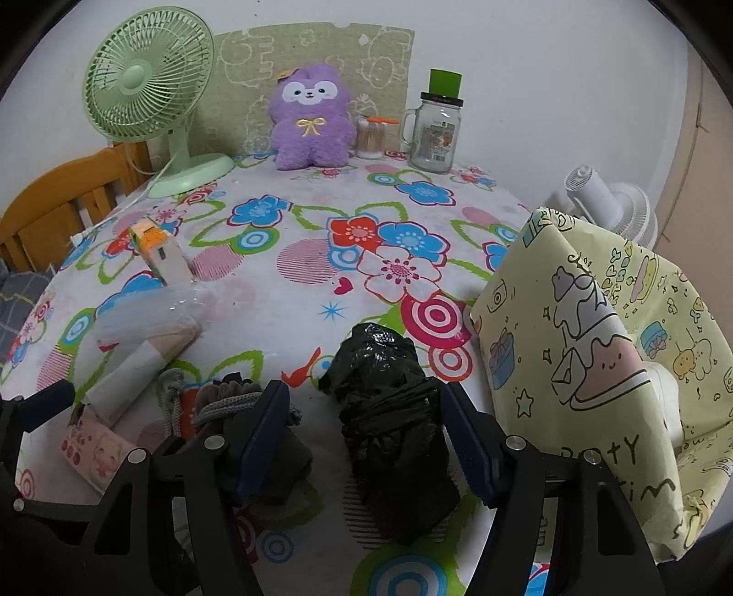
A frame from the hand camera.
pixel (370, 251) depth from viewpoint = 246 millimeters
front-most of pixel (350, 140), pixel (318, 401) = pixel (318, 401)
pixel (350, 140) distance from pixel (390, 298) = 341 millimeters
estimated depth of pixel (420, 111) = 370 millimeters
pixel (390, 298) vs pixel (175, 389) farther = pixel (390, 298)
